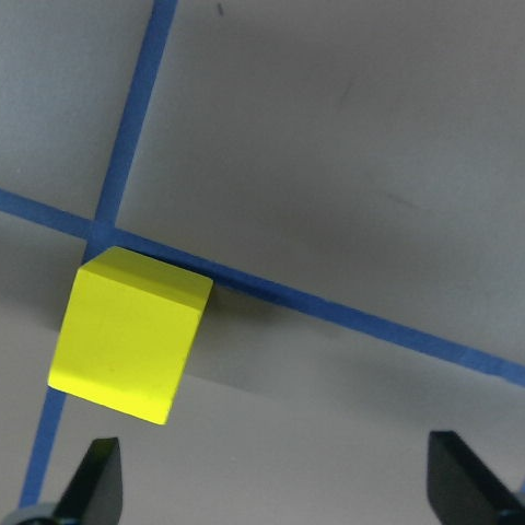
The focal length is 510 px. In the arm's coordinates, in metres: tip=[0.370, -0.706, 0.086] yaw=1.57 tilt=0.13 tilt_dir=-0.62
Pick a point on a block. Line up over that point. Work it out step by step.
Block: at (135, 311)
Going straight down, the gripper lands at: (270, 346)
Error right in the picture ≈ -0.051 m
Error up in the picture ≈ 0.034 m
Picture right, in the arm's axes = (cos(yaw), sin(yaw)) = (cos(1.57), sin(1.57)) = (0.001, 1.000)
Picture up, in the arm's axes = (-sin(yaw), cos(yaw)) = (-1.000, 0.001)
Move = error right × picture right + error up × picture up = -0.051 × (0.001, 1.000) + 0.034 × (-1.000, 0.001) = (-0.034, -0.051) m
New position = tip + move = (0.370, -0.706) + (-0.034, -0.051) = (0.336, -0.757) m
Distance to move = √((-0.034)² + (-0.051)²) = 0.061 m
Lined up before the move (within 0.02 m)? 0.061 ≥ 0.02, so no
